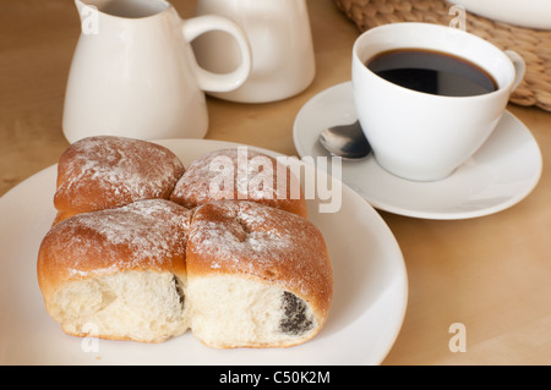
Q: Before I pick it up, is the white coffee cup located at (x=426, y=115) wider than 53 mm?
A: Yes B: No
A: A
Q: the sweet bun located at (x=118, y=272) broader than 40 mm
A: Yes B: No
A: A
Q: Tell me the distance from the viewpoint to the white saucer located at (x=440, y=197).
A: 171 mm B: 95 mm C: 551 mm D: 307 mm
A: C
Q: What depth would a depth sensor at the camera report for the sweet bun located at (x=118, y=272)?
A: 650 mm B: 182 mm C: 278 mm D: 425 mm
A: D
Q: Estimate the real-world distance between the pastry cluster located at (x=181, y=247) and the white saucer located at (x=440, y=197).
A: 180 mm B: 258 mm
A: A
